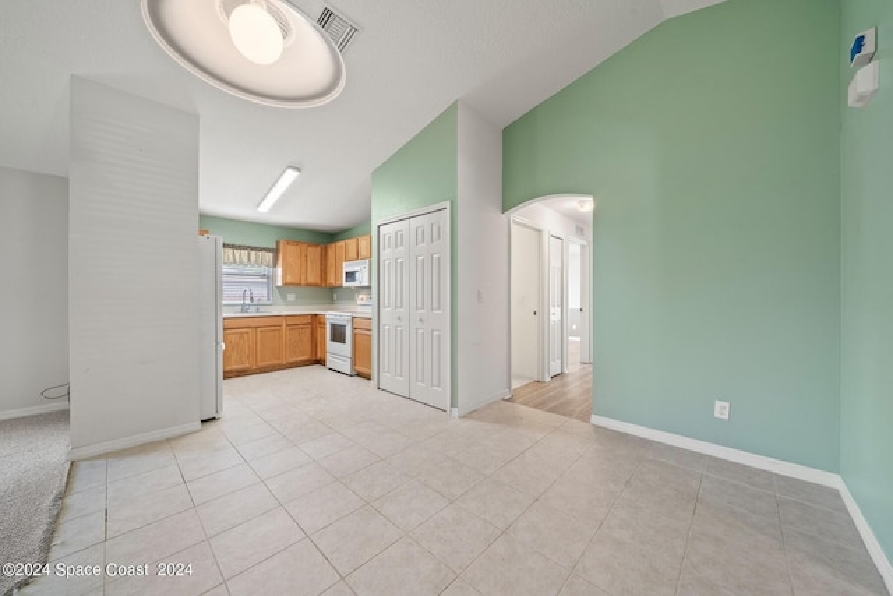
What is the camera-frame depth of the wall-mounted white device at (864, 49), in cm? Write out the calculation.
Opposite edges: (875, 27), (851, 67)
Actual span parallel to the image plane: about 23.6 cm
Apparent span = sqrt((875 - 851)^2 + (67 - 27)^2) = 47 px
Focal length: about 330 px
Distance from the camera = focal length * actual span / apparent span = 330 * 23.6 / 47 = 165.7 cm
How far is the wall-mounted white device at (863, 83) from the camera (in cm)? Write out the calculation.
Opposite edges: (864, 65), (863, 106)
Actual span parallel to the image plane: about 20.4 cm
Apparent span = sqrt((864 - 863)^2 + (106 - 65)^2) = 41 px
Distance from the camera = focal length * actual span / apparent span = 330 * 20.4 / 41 = 164.2 cm
